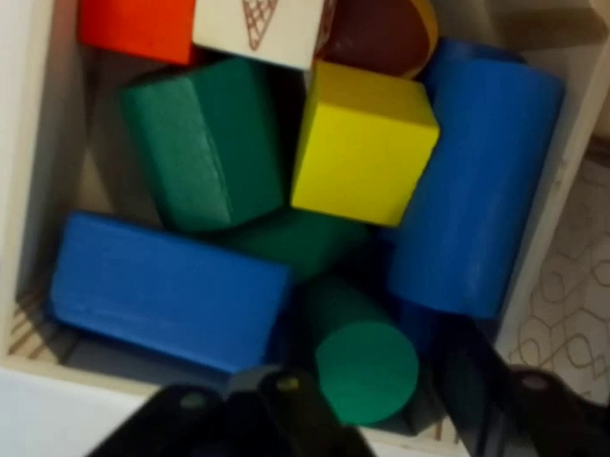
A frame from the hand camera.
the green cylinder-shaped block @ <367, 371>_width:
2 centimetres
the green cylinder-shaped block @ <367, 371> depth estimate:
16 centimetres
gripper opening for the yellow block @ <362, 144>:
3 centimetres
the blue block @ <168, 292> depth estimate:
16 centimetres
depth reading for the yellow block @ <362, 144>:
15 centimetres
